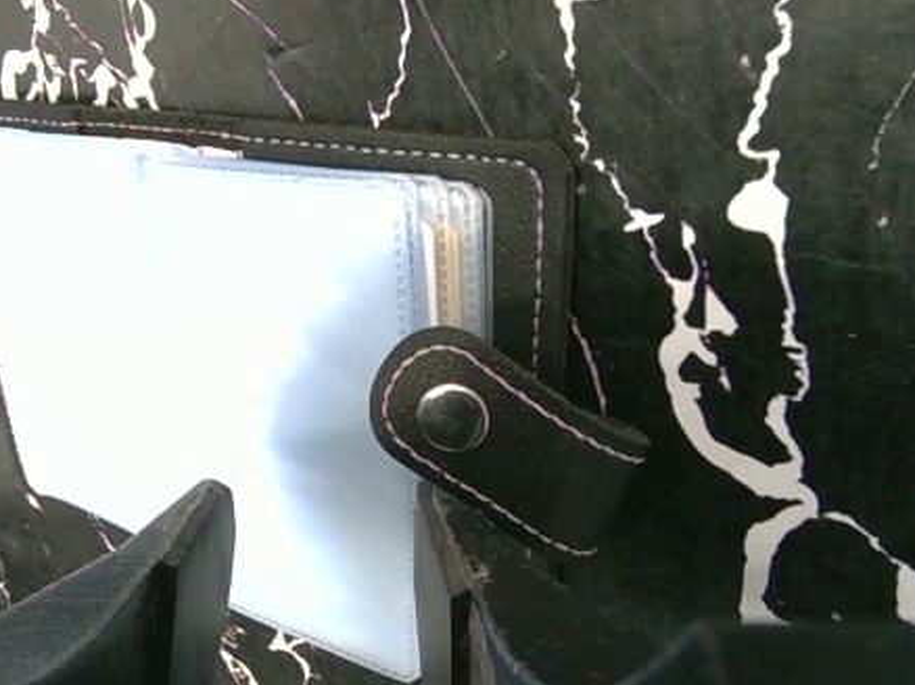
**Question:** the leather located at (550, 466) how wide
**Answer:** 0.020 m

**Question:** Can you tell how far the leather located at (550, 466) is from the camera?
**Answer:** 0.126 m

**Question:** From end to end, how long is the leather located at (550, 466)?
**Answer:** 0.038 m

